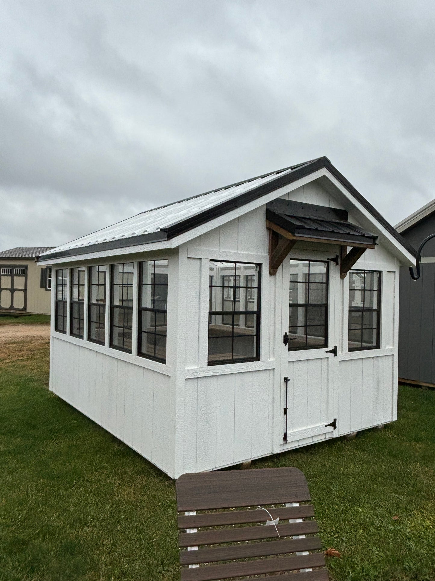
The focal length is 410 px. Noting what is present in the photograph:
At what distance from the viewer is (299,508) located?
2.16 meters

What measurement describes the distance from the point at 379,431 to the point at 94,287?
14.7 feet

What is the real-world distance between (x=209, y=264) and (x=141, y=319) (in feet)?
3.61

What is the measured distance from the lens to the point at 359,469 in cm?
445

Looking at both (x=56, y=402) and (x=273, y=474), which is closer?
(x=273, y=474)

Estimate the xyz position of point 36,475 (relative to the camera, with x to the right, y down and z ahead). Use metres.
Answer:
(-1.86, 1.90, 4.23)

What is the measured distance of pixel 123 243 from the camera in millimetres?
4520

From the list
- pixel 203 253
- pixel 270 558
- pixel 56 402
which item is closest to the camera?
pixel 270 558

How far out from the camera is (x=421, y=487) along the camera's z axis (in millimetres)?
4059

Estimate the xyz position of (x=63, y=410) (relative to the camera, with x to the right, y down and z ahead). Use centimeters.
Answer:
(-246, 192, 659)

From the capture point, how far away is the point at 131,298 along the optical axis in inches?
200

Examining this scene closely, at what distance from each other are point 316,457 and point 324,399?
2.27ft

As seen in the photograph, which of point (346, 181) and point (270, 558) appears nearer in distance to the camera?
point (270, 558)

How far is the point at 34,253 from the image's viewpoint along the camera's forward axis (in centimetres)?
2323

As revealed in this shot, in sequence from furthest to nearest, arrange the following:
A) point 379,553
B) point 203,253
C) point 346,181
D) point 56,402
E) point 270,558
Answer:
point 56,402, point 346,181, point 203,253, point 379,553, point 270,558

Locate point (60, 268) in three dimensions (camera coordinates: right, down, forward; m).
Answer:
(-2.72, -0.38, 7.15)

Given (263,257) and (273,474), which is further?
(263,257)

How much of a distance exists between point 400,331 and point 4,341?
11926mm

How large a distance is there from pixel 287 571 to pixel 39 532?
2120 mm

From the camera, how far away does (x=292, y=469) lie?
2287mm

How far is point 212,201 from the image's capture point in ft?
15.9

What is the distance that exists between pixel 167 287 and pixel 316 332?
201 cm

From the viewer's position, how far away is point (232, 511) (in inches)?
80.7
